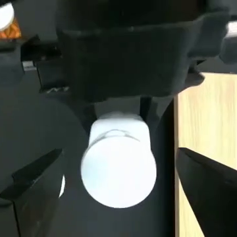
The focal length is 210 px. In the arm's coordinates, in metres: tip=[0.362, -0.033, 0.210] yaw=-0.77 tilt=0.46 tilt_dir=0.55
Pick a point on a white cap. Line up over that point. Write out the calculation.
White cap: pixel (117, 167)
Where the gripper would land: (119, 155)
Gap right in the picture ≈ -0.002 m
Gap up in the picture ≈ -0.006 m
Picture right, in the arm's axes = (cos(yaw), sin(yaw)) = (cos(-0.77), sin(-0.77)) = (0.718, -0.696)
Picture up, in the arm's axes = (-sin(yaw), cos(yaw)) = (0.696, 0.718)
Move = gap right × picture right + gap up × picture up = -0.002 × (0.718, -0.696) + (-0.006) × (0.696, 0.718) = (-0.006, -0.003) m
Target = tip + move = (0.362, -0.033) + (-0.006, -0.003) = (0.356, -0.036) m
Distance to move = √((-0.006)² + (-0.003)²) = 0.007 m
Lined up already (within 0.02 m)? 0.007 < 0.02, so yes
